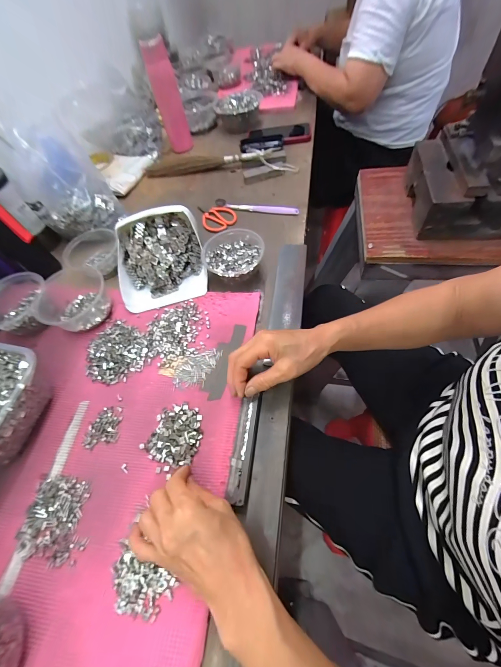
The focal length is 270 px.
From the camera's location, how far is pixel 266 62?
0.933m

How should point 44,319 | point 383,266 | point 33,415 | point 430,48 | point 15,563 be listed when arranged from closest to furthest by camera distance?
point 15,563
point 33,415
point 44,319
point 383,266
point 430,48

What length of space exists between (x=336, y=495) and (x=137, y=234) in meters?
0.524

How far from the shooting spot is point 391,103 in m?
0.802

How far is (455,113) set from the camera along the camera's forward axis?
110.7 cm

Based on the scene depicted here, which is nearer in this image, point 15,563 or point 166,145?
point 15,563

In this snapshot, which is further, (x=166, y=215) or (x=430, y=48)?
(x=430, y=48)

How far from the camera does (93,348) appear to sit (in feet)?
1.361

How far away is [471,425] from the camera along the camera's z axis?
10.13 inches

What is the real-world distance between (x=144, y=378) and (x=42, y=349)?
0.203 meters

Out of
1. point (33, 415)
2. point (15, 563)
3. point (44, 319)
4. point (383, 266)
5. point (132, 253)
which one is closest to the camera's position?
point (15, 563)

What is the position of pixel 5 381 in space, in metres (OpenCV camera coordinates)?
(-0.316, 0.061, 0.349)

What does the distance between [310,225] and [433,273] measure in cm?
111.6

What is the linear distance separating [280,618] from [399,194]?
27.95 inches

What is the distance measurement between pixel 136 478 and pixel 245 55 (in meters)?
1.419

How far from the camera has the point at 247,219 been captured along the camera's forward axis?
1.847 feet

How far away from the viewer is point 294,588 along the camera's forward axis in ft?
2.481

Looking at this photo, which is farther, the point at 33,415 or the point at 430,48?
the point at 430,48

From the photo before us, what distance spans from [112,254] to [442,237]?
62.8cm

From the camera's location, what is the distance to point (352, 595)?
0.724 meters

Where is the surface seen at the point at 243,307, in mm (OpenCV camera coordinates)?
(-11, -42, 438)

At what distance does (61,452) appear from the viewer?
1.167ft

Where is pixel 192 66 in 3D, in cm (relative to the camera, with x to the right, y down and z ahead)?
(-21.4, -99.7, 101.0)
